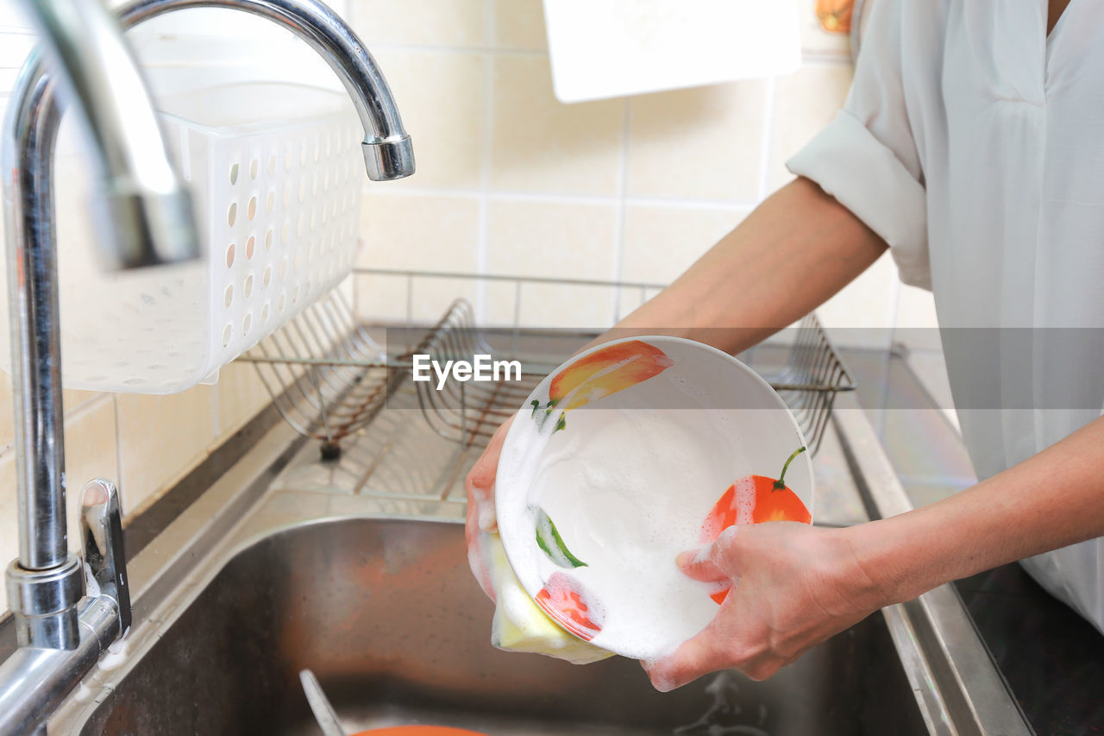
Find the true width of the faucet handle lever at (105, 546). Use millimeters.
Around 19 millimeters, I'd say.

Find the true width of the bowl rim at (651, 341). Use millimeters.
Around 173 millimeters, I'd say.

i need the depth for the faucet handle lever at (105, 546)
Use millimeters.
Maybe 627 millimeters.

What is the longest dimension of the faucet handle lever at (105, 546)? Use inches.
Around 3.0 inches, longest side.

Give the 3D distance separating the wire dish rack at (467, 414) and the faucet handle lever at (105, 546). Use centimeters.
Around 46.6 centimeters, point to point.

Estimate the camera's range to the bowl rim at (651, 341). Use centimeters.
Its depth is about 70.1 centimeters.

